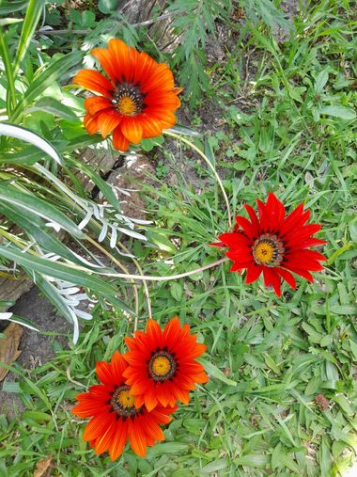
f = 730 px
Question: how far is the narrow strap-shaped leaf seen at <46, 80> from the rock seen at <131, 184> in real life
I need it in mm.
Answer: Somewhere around 210 millimetres.

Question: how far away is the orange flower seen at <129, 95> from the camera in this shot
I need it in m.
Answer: The camera is 0.502 metres from the orange flower seen at <129, 95>.

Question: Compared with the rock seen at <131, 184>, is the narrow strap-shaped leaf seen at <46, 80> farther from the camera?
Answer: nope

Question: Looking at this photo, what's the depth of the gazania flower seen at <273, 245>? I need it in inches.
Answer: 21.6 inches.

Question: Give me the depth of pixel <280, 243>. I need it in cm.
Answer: Looks like 54.9 centimetres.

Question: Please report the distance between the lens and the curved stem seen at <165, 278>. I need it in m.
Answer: 0.564 metres, roughly.

